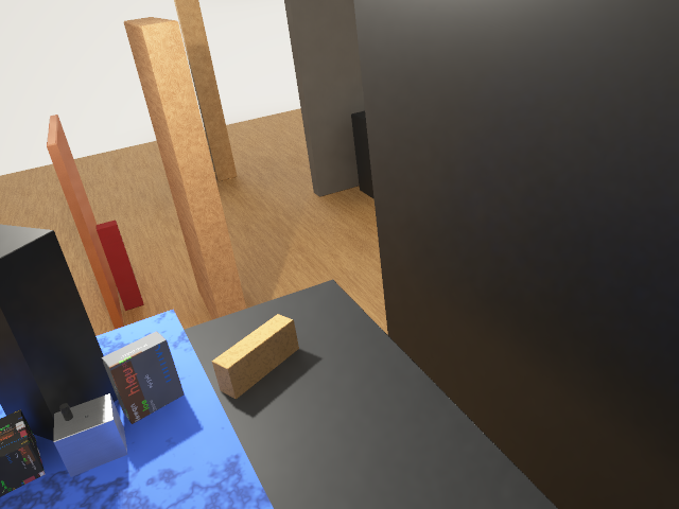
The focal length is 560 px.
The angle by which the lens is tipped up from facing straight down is 63°.
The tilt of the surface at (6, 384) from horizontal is 90°.
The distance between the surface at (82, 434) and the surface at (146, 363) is 10.9 centimetres.
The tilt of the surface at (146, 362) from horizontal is 90°.
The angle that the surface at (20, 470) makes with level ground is 90°.
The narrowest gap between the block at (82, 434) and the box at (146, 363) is 0.9 centimetres.
